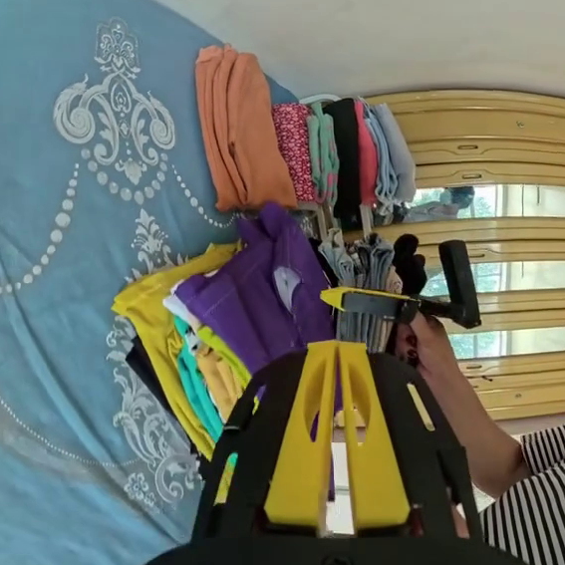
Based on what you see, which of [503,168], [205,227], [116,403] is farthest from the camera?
[503,168]

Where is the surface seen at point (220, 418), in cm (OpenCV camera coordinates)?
(-10.2, 20.0, 39.2)

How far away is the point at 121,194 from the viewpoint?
42.5 cm

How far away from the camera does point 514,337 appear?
121.1 cm

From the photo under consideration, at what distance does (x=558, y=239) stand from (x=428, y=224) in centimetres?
71.7

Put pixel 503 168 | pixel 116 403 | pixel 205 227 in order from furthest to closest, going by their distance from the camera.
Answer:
pixel 503 168 > pixel 205 227 > pixel 116 403

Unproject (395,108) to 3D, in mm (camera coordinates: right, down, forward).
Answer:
(478, -863, 1162)

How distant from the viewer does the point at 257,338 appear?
36.4 centimetres

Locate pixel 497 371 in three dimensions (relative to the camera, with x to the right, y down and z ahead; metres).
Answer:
(1.288, 0.474, 1.284)

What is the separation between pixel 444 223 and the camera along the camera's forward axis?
1233 millimetres

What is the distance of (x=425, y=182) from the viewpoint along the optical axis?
1.205 meters

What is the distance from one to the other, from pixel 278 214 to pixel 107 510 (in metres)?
0.573

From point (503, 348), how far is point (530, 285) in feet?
1.350

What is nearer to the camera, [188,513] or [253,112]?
[188,513]

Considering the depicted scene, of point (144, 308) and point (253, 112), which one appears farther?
point (253, 112)

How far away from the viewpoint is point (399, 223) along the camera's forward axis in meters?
1.314

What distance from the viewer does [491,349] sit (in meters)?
1.288

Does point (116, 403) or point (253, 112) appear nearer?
point (116, 403)

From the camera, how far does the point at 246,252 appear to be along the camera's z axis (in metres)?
0.455

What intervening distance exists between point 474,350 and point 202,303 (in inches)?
63.14

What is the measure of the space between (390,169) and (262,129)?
0.532 metres

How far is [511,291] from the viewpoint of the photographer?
1162 mm

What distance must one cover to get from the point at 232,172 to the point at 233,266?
0.239 metres
